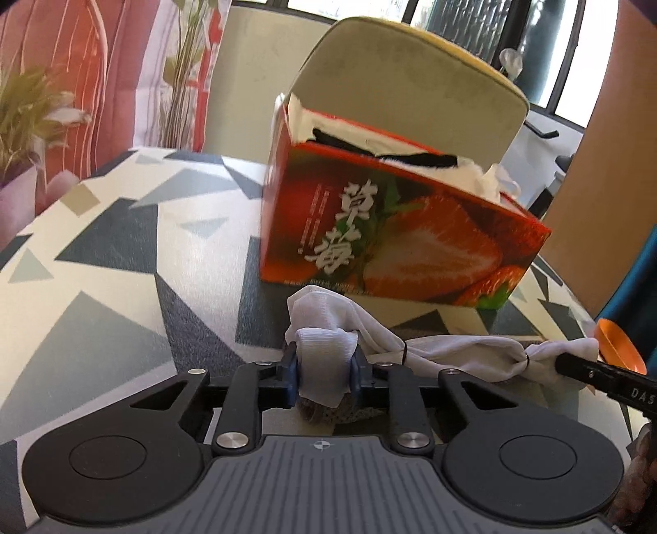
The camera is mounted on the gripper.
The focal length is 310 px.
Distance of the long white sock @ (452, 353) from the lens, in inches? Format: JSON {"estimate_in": 7.5}
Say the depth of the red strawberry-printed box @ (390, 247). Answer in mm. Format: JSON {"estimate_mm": 269}
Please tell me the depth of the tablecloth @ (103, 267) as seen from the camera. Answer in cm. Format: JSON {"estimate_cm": 22.6}
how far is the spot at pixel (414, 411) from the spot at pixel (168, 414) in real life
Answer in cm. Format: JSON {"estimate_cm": 6.3}
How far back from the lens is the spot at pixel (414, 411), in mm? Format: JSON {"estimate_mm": 72}
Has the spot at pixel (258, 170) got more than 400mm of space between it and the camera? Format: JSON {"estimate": true}
